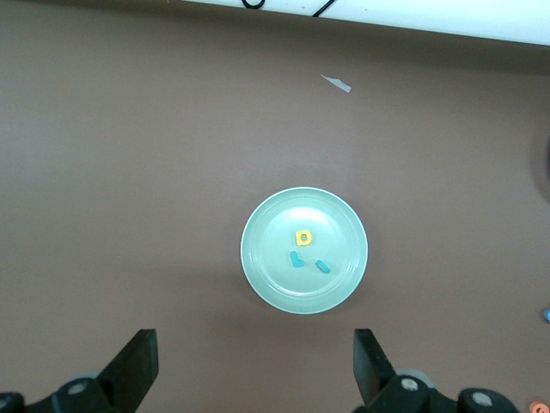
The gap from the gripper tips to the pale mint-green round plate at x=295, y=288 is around 14.9 inches.
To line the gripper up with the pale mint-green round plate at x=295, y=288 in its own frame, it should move 1.5 inches right and 3.8 inches down.
